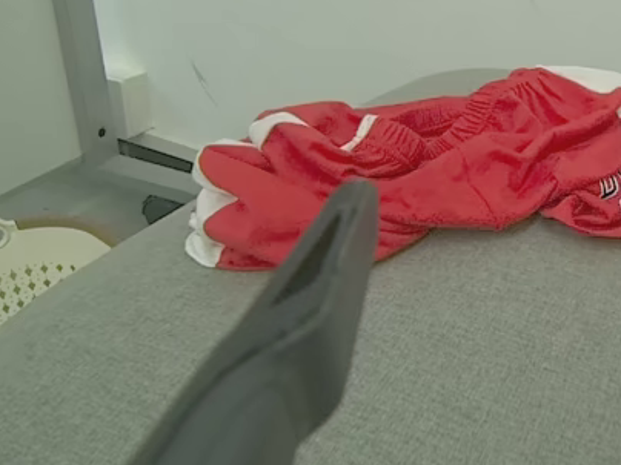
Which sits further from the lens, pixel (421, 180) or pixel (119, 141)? pixel (119, 141)
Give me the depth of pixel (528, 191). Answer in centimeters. 37.3
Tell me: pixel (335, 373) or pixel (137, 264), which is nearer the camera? pixel (335, 373)
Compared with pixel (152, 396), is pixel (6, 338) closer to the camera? nope
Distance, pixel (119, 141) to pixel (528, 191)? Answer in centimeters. 87.0
